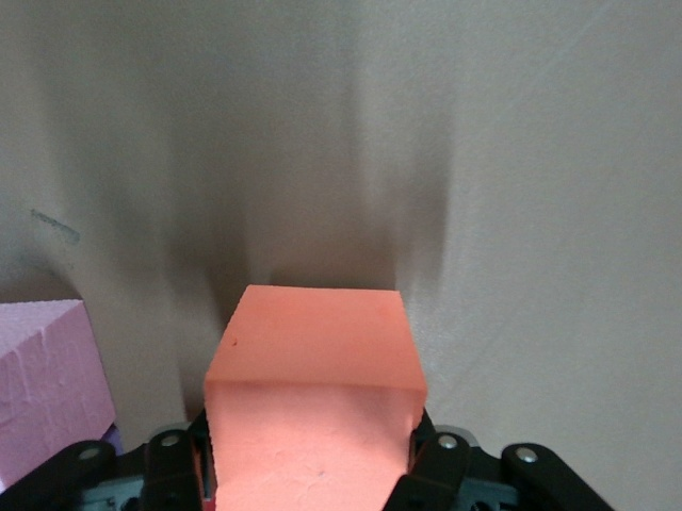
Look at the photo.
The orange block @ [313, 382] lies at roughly 0.110 meters from the camera.
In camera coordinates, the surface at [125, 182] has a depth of 0.157 meters.
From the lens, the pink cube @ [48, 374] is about 0.154 meters away.
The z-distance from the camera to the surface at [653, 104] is 0.146 meters.
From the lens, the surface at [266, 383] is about 0.110 meters away.
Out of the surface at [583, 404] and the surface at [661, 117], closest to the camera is the surface at [661, 117].
